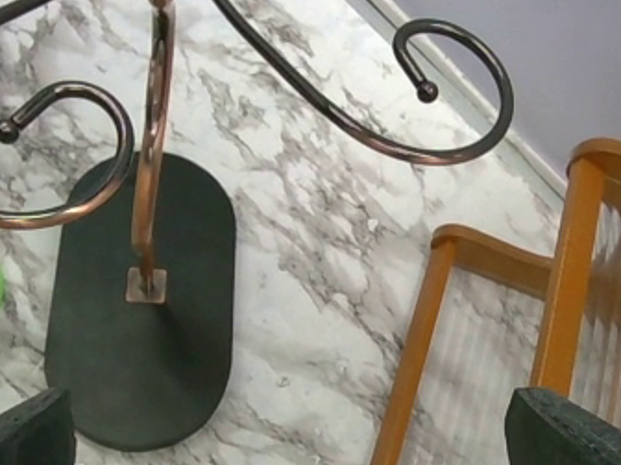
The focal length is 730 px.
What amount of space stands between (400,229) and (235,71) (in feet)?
0.633

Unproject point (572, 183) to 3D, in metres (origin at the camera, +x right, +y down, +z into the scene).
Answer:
(0.155, -0.029, 0.434)

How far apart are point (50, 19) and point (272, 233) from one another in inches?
10.13

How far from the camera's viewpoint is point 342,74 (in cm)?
64.9

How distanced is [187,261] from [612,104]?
1.164ft

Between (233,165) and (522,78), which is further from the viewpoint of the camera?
(522,78)

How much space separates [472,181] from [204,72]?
24.1 cm

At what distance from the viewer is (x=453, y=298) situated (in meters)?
0.560

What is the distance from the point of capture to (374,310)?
542 millimetres

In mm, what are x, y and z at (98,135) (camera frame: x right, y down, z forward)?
(-161, -73, 568)

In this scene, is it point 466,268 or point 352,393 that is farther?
point 466,268

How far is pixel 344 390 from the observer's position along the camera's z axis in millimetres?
506

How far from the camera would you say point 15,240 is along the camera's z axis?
1.680 feet

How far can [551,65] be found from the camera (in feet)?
2.004

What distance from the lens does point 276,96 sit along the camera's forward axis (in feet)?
2.041

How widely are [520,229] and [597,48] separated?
15.1 centimetres

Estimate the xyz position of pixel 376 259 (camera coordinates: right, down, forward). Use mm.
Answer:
(51, 21, 564)

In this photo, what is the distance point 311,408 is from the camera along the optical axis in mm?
494

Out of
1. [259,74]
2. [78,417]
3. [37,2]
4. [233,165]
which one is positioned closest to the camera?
[37,2]

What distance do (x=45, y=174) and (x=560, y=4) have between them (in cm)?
41.1

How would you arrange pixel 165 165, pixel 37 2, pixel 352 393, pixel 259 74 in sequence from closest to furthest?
pixel 37 2, pixel 352 393, pixel 165 165, pixel 259 74

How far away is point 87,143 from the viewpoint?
0.562 meters

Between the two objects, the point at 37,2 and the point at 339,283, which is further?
the point at 339,283
